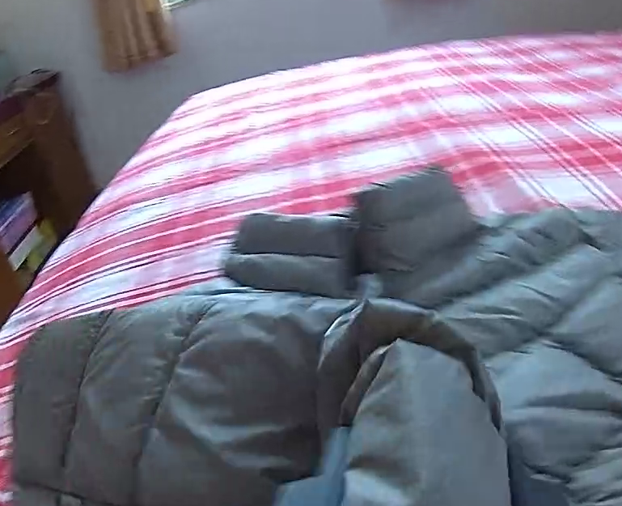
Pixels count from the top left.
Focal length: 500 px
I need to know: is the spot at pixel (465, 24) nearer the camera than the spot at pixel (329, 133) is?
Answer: no
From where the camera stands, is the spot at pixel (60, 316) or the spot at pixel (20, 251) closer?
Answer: the spot at pixel (60, 316)
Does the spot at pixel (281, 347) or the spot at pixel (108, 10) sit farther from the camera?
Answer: the spot at pixel (108, 10)
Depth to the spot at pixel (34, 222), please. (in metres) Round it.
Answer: 1.8 metres
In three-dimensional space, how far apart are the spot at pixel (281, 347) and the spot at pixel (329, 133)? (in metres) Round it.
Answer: 0.6 metres
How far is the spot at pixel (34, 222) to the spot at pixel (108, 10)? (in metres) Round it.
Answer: 0.9 metres
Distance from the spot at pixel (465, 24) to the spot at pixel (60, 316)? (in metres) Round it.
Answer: 2.0 metres
